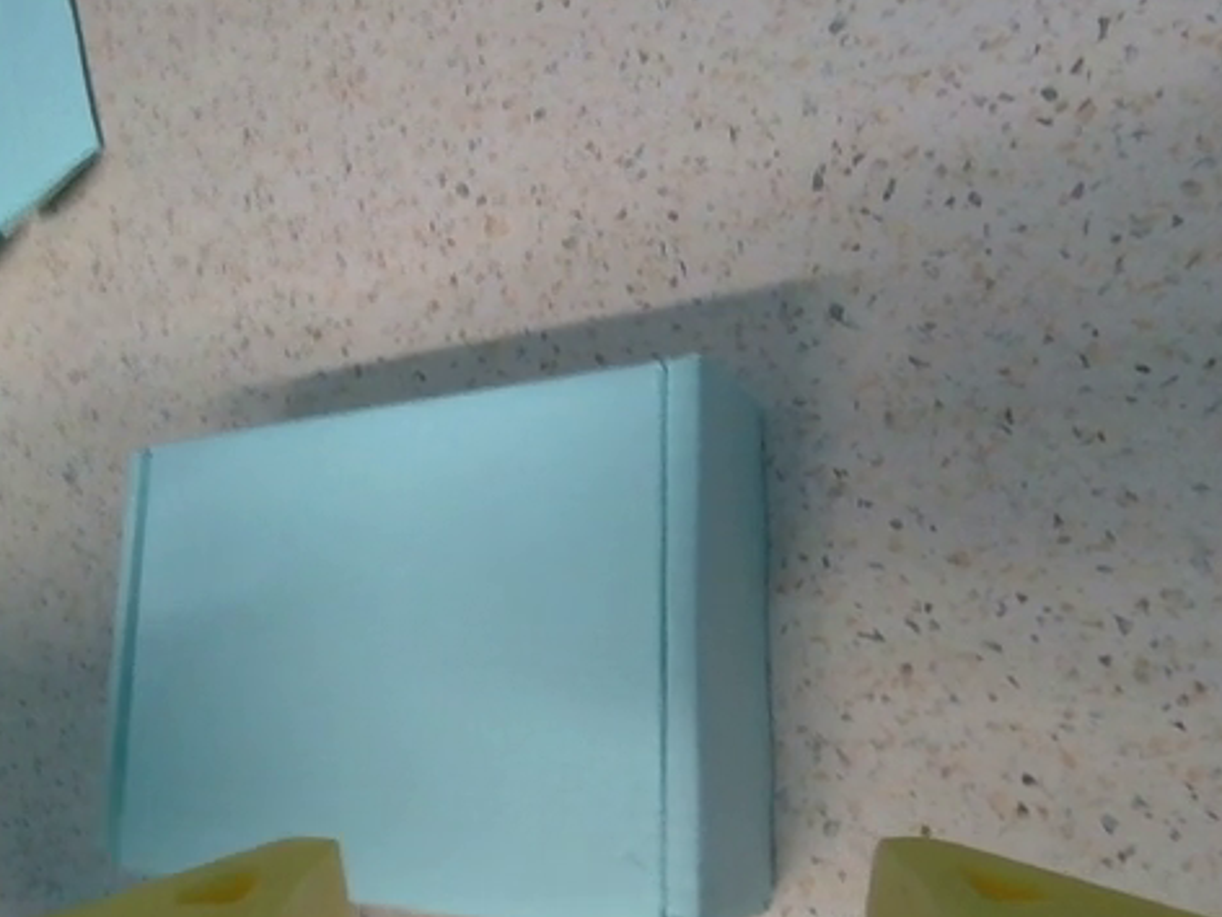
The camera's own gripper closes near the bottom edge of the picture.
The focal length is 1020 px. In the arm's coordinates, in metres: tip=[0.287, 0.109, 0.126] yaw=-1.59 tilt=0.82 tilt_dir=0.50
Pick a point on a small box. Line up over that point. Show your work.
Small box: pixel (446, 635)
Going straight down, the gripper lands at: (890, 811)
Error right in the image ≈ -0.074 m
Error up in the image ≈ 0.034 m
Image right, in the arm's axes = (cos(yaw), sin(yaw)) = (cos(-1.59), sin(-1.59)) = (-0.019, -1.000)
Image up, in the arm's axes = (-sin(yaw), cos(yaw)) = (1.000, -0.019)
Move = error right × image right + error up × image up = -0.074 × (-0.019, -1.000) + 0.034 × (1.000, -0.019) = (0.035, 0.073) m
New position = tip + move = (0.287, 0.109) + (0.035, 0.073) = (0.322, 0.182) m
Length of the move = √(0.035² + 0.073²) = 0.081 m
Lined up to begin with (within 0.02 m)? 0.081 ≥ 0.02, so no
